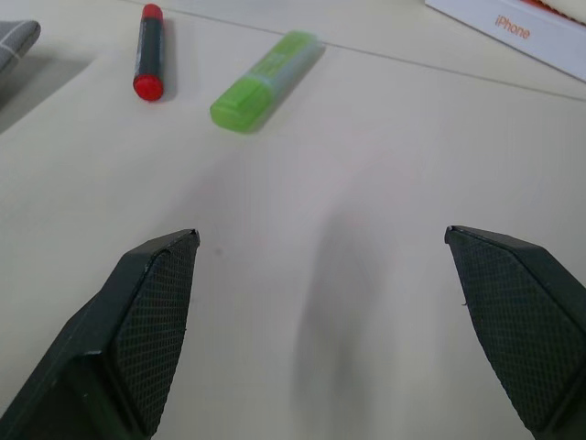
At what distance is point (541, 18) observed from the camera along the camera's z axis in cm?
26.5

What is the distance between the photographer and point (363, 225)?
0.166m

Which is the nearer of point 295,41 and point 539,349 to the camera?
point 539,349

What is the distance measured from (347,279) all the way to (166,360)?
9.0 centimetres

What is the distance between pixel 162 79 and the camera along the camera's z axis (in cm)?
22.6

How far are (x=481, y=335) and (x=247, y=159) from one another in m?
0.141

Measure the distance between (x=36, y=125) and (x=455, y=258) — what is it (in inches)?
9.09

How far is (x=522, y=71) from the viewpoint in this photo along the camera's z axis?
10.43 inches

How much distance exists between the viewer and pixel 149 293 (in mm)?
68

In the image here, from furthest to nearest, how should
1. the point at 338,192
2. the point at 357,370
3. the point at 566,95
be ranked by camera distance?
the point at 566,95 > the point at 338,192 > the point at 357,370

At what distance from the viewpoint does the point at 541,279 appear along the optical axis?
67 millimetres

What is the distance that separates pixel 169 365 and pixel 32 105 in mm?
221

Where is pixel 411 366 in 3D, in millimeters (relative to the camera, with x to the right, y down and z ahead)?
(43, 51, 125)

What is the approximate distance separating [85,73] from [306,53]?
15.3 centimetres

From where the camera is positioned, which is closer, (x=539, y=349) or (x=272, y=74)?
(x=539, y=349)

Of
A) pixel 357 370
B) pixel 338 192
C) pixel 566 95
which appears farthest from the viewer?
pixel 566 95

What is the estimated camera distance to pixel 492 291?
0.263ft

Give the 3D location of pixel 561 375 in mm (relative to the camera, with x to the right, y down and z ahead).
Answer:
(46, 26, 60)

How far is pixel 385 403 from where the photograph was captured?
0.118 meters

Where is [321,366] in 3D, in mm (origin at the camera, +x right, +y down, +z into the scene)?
(12, 52, 126)

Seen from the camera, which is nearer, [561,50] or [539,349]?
[539,349]

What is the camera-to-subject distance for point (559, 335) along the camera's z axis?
0.060m

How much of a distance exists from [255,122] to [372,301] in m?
0.125
